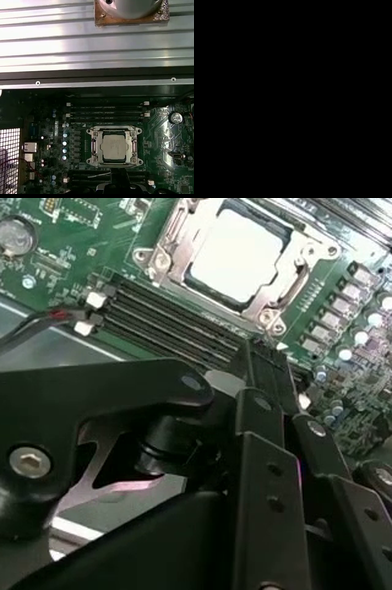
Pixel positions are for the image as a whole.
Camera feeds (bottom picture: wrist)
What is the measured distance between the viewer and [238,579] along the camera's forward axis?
66 millimetres

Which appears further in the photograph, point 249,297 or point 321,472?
point 249,297

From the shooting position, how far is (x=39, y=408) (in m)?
0.086

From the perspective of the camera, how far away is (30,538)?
0.248 ft

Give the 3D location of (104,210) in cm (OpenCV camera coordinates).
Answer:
(-5.0, -10.0, 26.7)

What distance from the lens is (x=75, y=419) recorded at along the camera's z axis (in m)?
0.088

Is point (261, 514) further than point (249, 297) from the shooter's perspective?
No

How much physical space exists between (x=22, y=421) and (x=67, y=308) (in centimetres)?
21.3

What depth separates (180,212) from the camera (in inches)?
10.25

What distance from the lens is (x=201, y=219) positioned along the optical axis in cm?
26.0

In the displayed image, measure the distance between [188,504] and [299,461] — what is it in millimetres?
42

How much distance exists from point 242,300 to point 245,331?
0.024 metres

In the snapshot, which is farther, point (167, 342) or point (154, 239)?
point (167, 342)

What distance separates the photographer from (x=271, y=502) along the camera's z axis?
0.087 meters

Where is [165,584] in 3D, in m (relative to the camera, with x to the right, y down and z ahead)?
(-0.004, 0.027, 0.069)

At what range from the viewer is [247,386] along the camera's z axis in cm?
14.0

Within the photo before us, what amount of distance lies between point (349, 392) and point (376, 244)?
0.100 metres
